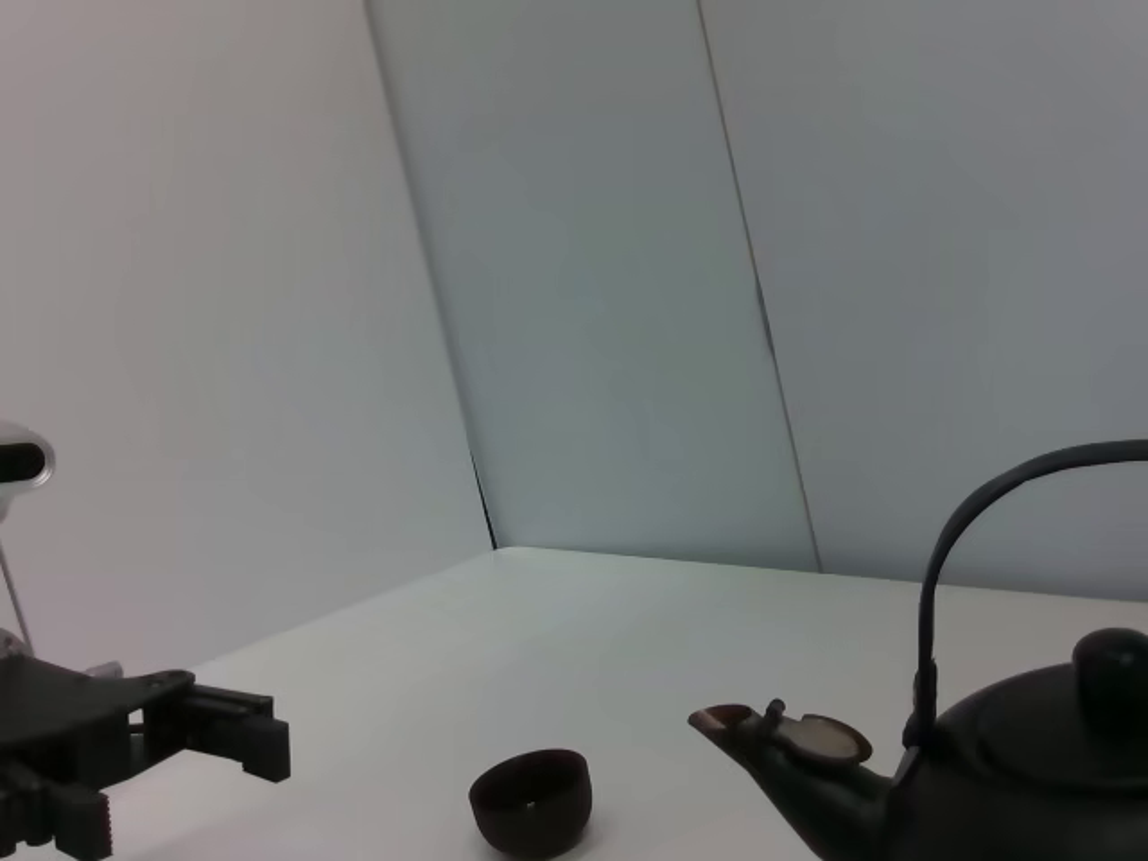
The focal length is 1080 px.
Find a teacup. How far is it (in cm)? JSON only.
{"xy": [531, 799], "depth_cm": 46.9}
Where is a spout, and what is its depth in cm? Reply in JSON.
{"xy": [772, 732], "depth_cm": 30.5}
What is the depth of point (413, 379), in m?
1.01
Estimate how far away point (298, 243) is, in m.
0.94
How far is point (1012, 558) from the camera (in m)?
0.65
